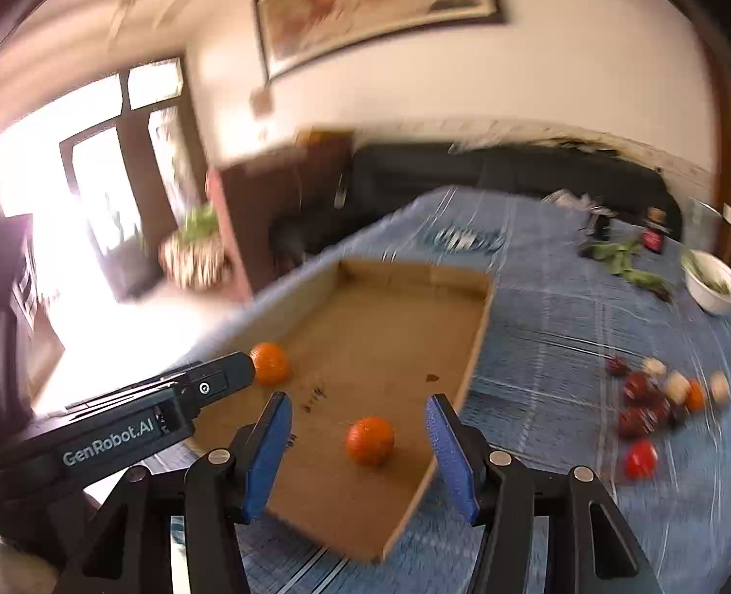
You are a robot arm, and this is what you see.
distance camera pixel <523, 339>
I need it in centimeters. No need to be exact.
28cm
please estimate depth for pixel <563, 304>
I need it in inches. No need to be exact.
12in
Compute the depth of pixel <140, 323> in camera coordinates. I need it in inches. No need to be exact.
76in
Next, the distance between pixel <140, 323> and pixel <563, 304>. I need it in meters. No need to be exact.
2.64m
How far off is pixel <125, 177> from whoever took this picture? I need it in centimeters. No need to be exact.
210cm
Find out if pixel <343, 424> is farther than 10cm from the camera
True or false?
True
